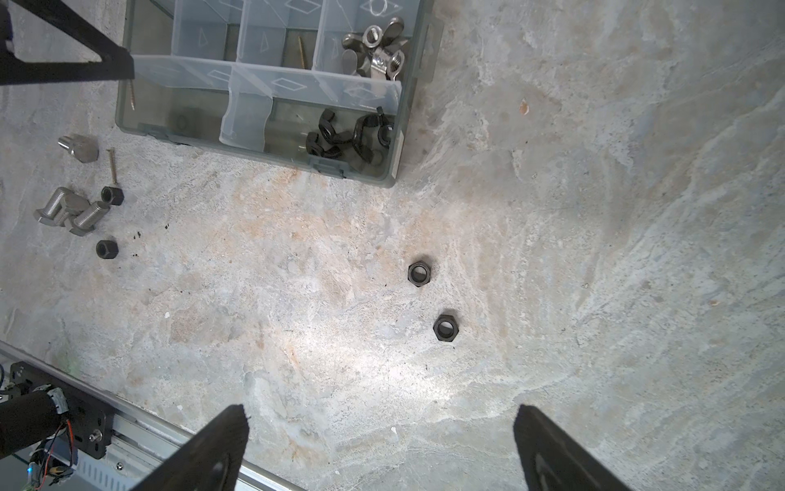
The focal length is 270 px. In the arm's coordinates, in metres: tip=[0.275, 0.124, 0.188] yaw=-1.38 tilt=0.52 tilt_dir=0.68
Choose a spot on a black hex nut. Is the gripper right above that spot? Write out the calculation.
Black hex nut: pixel (445, 326)
Spot straight below the gripper: (424, 318)
Error right in the picture: about 0.019 m
Error up in the picture: about -0.006 m
Picture right, in the arm's axes = (cos(yaw), sin(yaw)) = (cos(-1.38), sin(-1.38)) = (0.190, -0.982)
Picture up, in the arm's axes = (-sin(yaw), cos(yaw)) = (0.982, 0.190)
Move = error right * picture right + error up * picture up = 0.019 * (0.190, -0.982) + (-0.006) * (0.982, 0.190) = (-0.002, -0.020) m
New position = tip + move = (0.275, 0.124) + (-0.002, -0.020) = (0.273, 0.104) m
Distance to move = sqrt((-0.002)^2 + (-0.020)^2) = 0.02010 m
Lined up (within 0.02 m)? 0.02010 >= 0.02, so no
